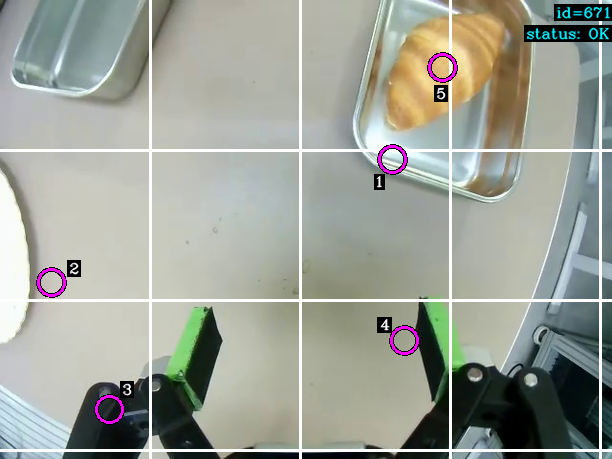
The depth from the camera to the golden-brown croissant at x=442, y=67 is 210 millimeters.
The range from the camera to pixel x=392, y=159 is 255 millimeters.
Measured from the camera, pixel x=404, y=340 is 271 millimeters away.
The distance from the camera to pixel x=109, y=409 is 75 millimeters.
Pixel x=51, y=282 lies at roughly 268 millimeters from the camera.
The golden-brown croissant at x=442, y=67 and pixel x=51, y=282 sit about 382 millimeters from each other.
